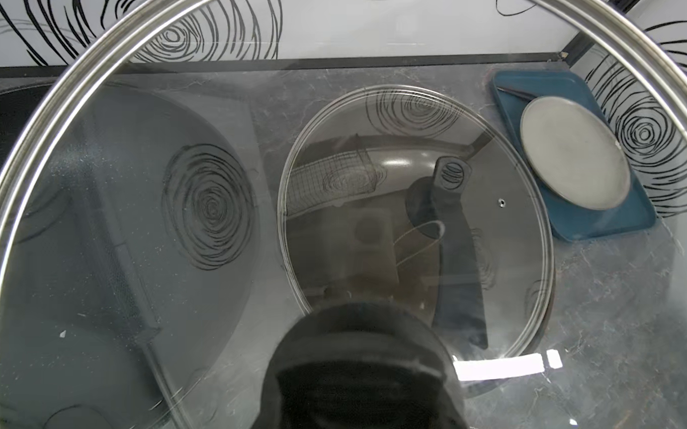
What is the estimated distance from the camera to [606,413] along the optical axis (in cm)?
41.9

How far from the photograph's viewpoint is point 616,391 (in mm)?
431

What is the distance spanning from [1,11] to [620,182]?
87.2 cm

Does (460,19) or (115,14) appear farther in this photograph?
(460,19)

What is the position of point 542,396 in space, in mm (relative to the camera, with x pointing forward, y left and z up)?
(410, -243, -205)

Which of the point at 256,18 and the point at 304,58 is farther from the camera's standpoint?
the point at 304,58

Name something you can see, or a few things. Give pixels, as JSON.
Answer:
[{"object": "glass lid", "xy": [215, 303]}]

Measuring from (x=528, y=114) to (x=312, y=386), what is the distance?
23.53 inches

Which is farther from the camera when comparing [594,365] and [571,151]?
[571,151]

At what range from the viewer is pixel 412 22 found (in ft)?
1.75

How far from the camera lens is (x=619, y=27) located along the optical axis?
4.57 inches

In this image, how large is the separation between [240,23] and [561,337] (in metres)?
0.59

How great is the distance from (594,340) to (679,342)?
0.15 m

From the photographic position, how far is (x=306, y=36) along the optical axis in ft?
1.66

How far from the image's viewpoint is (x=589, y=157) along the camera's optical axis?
0.55m

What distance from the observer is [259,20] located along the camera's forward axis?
18.31 inches

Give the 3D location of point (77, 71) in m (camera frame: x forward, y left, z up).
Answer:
(0.135, 0.105, 0.054)

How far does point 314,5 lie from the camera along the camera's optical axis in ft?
1.54
